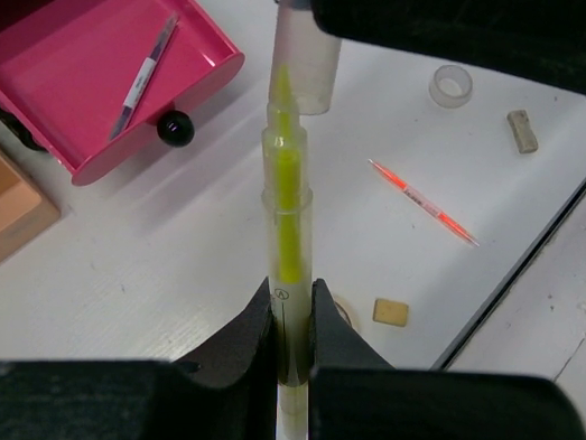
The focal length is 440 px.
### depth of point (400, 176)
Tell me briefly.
Point (400, 176) is at a depth of 0.499 m.

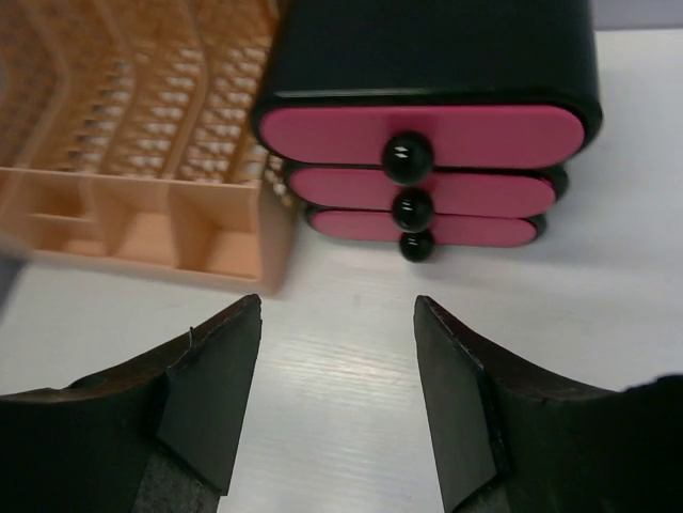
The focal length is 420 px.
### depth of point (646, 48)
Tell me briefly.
Point (646, 48) is at a depth of 0.416 m.

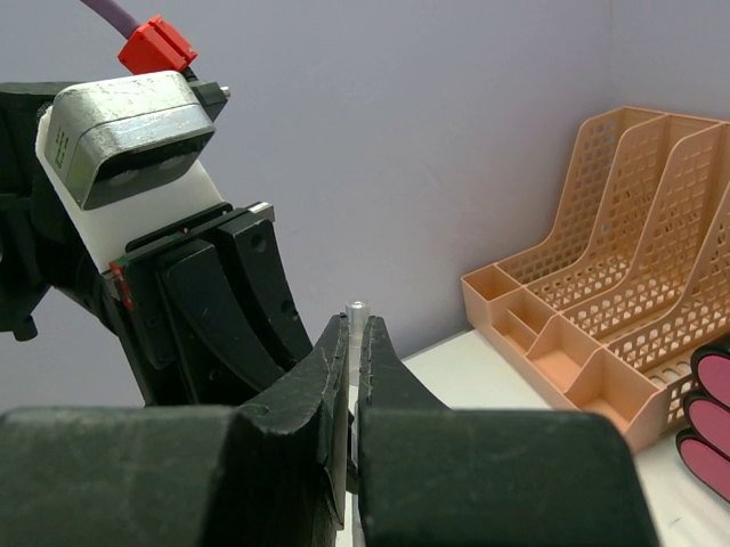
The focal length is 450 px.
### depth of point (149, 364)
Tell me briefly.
Point (149, 364) is at a depth of 0.190 m.

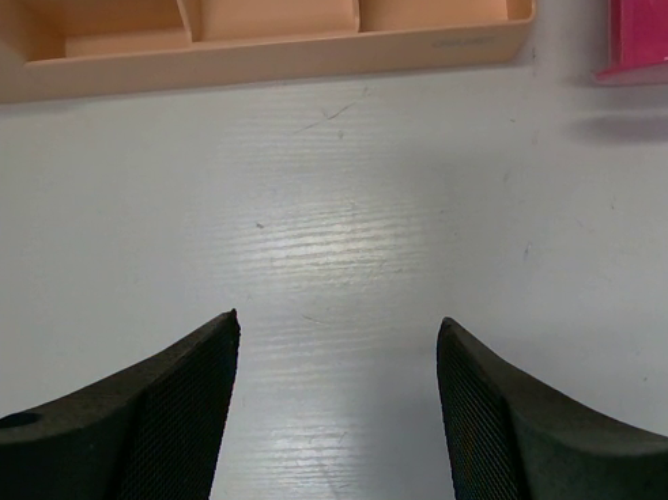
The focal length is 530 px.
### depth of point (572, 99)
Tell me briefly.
Point (572, 99) is at a depth of 0.278 m.

